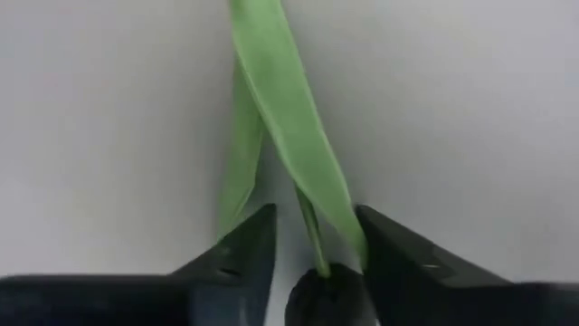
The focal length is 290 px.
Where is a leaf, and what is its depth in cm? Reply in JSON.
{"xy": [268, 57], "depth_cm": 8.0}
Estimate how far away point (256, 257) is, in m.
0.068
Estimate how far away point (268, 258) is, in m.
0.084
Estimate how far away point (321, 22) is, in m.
0.081
